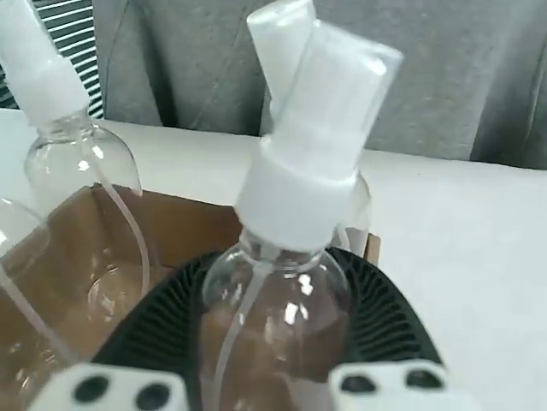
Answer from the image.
nearest pick (pixel (200, 113), pixel (62, 178)) = pixel (62, 178)
shallower of pixel (390, 384) and pixel (503, 235) = pixel (390, 384)
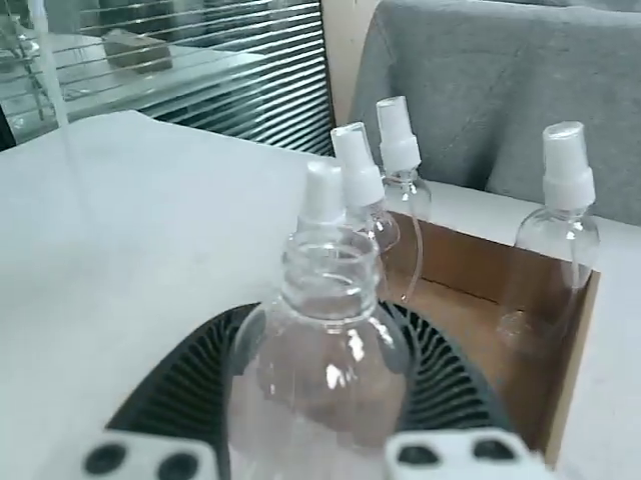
nearest pick (pixel (608, 391), pixel (172, 416)) = pixel (172, 416)
shallower of pixel (539, 428) and pixel (17, 201) = pixel (539, 428)
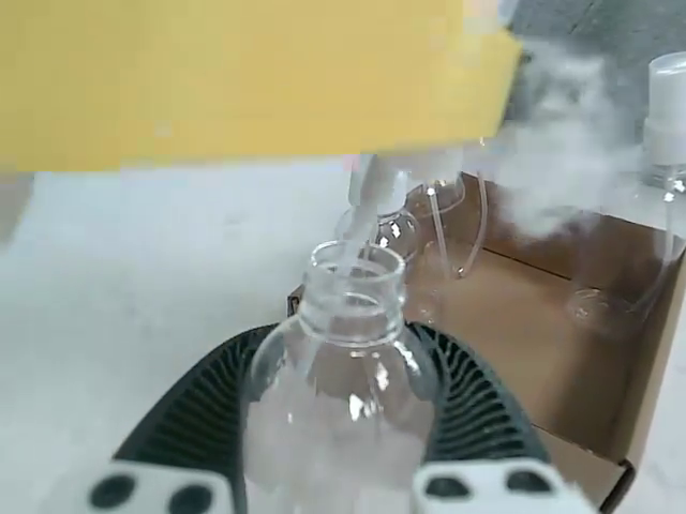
nearest pick (pixel (60, 306), pixel (614, 36)) = pixel (60, 306)
shallower of pixel (655, 67) and pixel (48, 192) = pixel (655, 67)
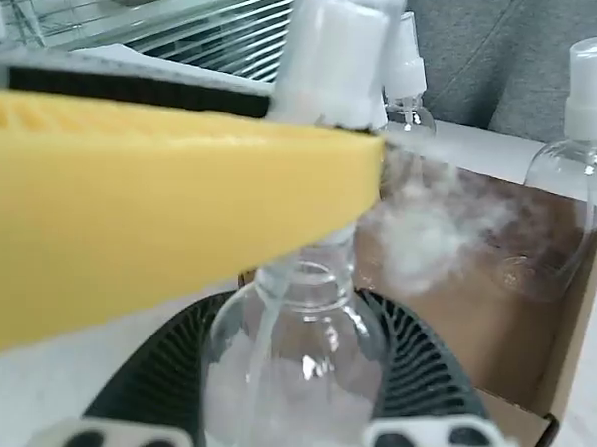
nearest pick (pixel (461, 411), pixel (500, 264)) = pixel (461, 411)
shallower of pixel (409, 7) and pixel (153, 38) = pixel (409, 7)
